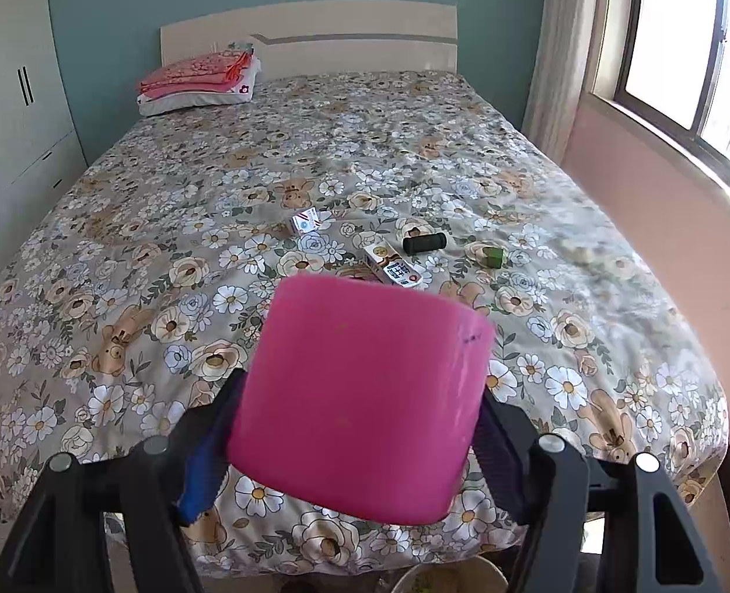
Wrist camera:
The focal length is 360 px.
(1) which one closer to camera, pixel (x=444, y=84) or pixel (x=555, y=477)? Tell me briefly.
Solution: Pixel (x=555, y=477), it seems.
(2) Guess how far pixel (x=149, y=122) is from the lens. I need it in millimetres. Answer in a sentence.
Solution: It's roughly 1423 mm from the lens.
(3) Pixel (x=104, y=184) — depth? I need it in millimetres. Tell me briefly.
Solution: Estimated at 984 mm.
